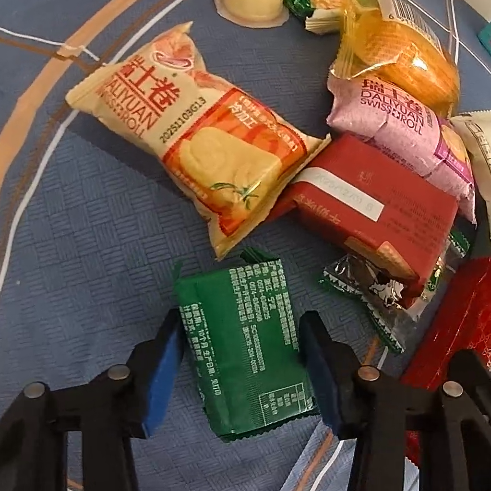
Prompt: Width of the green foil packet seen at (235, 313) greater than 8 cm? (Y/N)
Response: N.

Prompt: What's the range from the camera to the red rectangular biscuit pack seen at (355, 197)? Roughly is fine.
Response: 12 cm.

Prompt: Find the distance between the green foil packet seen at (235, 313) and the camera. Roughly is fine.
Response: 10 cm.

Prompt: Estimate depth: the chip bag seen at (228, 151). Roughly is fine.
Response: 12 cm.

